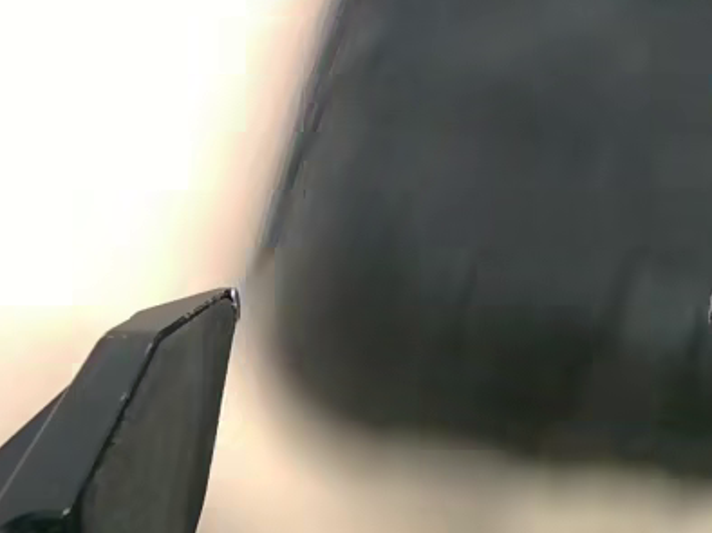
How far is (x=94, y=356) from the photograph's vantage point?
0.075 m

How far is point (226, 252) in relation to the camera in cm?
15.7

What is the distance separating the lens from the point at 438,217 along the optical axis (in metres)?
0.140

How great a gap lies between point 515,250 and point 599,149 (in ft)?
0.113

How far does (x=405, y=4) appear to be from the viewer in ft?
0.609

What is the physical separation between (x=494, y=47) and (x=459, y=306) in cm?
7.1

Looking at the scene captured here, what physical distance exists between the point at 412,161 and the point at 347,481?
0.213 ft

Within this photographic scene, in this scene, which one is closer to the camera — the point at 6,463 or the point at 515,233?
the point at 6,463

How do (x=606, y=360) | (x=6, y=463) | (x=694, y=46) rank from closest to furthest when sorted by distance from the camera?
1. (x=6, y=463)
2. (x=606, y=360)
3. (x=694, y=46)

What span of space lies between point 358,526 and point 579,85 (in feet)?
0.364

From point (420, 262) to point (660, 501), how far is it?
0.228 feet

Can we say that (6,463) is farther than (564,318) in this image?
No

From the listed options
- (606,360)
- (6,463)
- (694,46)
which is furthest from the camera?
(694,46)

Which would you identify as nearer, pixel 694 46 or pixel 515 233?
pixel 515 233

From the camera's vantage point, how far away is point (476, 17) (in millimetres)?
180

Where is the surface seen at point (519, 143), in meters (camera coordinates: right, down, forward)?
(0.035, -0.026, 0.149)

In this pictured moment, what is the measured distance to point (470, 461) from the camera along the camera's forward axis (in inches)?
5.60

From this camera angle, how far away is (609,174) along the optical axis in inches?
5.79

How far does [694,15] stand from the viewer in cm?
19.7

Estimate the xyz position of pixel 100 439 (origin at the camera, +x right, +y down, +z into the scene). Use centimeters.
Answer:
(-2.3, 1.5, 6.5)

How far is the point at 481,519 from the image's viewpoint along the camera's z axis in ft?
0.443

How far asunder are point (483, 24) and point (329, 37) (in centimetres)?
4.6

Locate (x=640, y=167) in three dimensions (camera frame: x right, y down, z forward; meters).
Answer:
(0.062, -0.022, 0.151)
